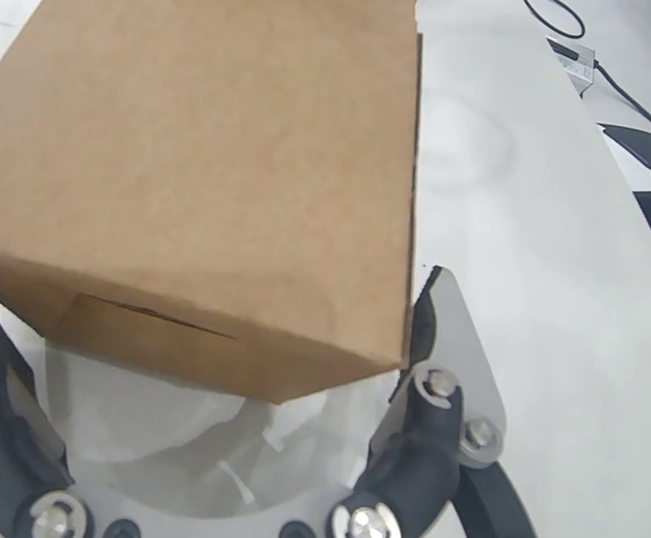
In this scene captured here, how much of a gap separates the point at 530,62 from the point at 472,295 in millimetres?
154

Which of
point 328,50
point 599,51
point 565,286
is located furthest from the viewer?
point 599,51

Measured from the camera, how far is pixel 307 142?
8.7cm

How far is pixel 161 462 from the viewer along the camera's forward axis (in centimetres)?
11.1

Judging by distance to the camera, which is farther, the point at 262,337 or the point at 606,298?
the point at 606,298

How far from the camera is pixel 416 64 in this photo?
0.104 m

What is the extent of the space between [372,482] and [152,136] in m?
0.075

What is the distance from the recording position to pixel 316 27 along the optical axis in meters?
0.101

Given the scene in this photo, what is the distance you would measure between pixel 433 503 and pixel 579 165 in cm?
19.9

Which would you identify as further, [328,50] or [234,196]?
[328,50]

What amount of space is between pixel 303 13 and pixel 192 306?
81 millimetres

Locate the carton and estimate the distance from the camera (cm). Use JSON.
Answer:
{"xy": [204, 134], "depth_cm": 8.0}

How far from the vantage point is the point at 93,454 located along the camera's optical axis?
105mm

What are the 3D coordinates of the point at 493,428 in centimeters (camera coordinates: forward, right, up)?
(9.3, 3.3, -3.2)

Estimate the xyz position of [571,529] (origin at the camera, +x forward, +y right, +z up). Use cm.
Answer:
(14.6, 7.6, -8.1)

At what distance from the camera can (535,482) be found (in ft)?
0.488

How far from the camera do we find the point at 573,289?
0.617 feet

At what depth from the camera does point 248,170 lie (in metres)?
0.080
